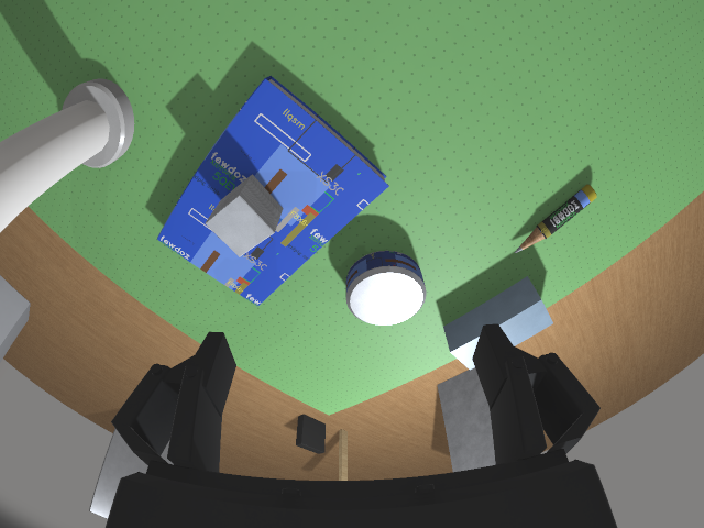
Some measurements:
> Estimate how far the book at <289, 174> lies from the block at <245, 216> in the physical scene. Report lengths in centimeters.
5.4cm
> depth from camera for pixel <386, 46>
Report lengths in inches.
8.8in
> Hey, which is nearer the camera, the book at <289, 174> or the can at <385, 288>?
The book
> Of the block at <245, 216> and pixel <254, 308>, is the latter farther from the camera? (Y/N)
Y
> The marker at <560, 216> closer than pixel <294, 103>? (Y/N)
N
